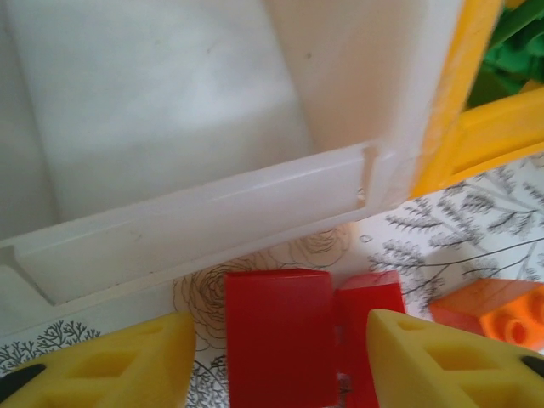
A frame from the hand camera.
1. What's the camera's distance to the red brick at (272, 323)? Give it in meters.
0.094 m.
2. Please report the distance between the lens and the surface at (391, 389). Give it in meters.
0.075 m.
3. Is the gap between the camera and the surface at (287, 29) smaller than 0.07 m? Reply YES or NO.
NO.
